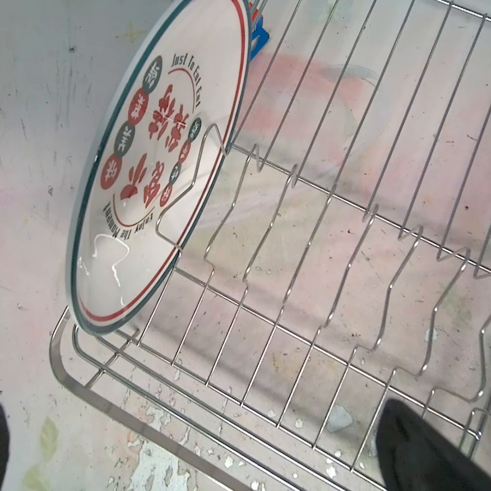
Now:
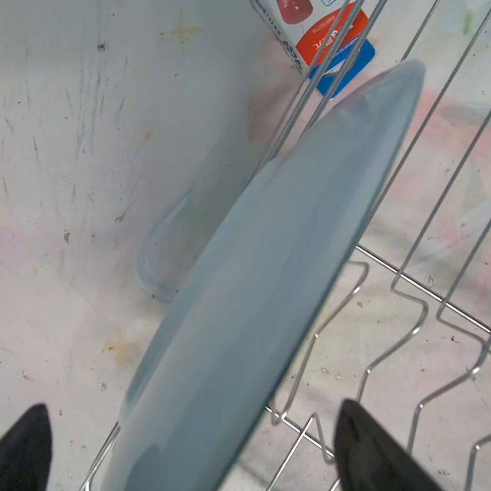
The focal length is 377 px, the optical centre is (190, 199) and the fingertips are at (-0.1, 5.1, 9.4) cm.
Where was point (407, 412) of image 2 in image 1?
[323, 291]
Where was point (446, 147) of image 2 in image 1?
[324, 95]
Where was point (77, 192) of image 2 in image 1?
[57, 156]
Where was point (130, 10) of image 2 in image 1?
[92, 23]
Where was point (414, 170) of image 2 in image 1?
[304, 114]
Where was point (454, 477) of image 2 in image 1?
[364, 337]
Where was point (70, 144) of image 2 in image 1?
[51, 121]
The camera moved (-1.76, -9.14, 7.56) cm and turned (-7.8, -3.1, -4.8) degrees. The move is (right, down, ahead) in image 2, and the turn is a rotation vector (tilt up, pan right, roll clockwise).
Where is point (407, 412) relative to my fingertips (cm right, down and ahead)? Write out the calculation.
Same point in image 1: (323, 291)
Lens distortion: small
Corrected for the turn = (323, 291) rotated by (7.8, 3.1, 4.8) degrees = (337, 251)
Disparity in y = 251 − 412 = -161 px
Pixels from centre = 251 − 199 = 52 px
Depth = (focal length × move down − pixels from centre × move ahead) ÷ disparity = (377 × (-9.14) − 52 × 7.56) ÷ (-161) = (-3445.78 − 393.12) ÷ (-161) = -3838.9 ÷ (-161) = 23.8 cm
Right of the camera ≈ 13.7 cm
Down from the camera ≈ 12.4 cm
Offset = (right, down, depth) − fingertips = (13.7, 12.4, 23.8) − (-0.1, 5.1, 9.4) = (13.8, 7.3, 14.4) cm
Would closing now pinch that exact spot? no
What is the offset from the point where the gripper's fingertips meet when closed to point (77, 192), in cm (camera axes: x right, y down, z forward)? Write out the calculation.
Same point in image 1: (57, 156)
Lens distortion: small
Corrected for the turn = (57, 156) rotated by (7.8, 3.1, 4.8) degrees = (83, 94)
Disparity in y = 94 − 192 = -98 px
Pixels from centre = 94 − 199 = -105 px
Depth = (focal length × move down − pixels from centre × move ahead) ÷ disparity = (377 × (-9.14) − (-105) × 7.56) ÷ (-98) = (-3445.78 − (-793.8)) ÷ (-98) = -2651.98 ÷ (-98) = 27.1 cm
Right of the camera = (x − centre x) × depth ÷ focal length = (77 − 190) × 27.1 ÷ 377 = -8.1 cm
Down from the camera = (y − centre y) × depth ÷ focal length = (192 − 199) × 27.1 ÷ 377 = -0.5 cm
Offset = (right, down, depth) − fingertips = (-8.1, -0.5, 27.1) − (-0.1, 5.1, 9.4) = (-8.0, -5.6, 17.7) cm
Would closing now pinch that exact spot? no
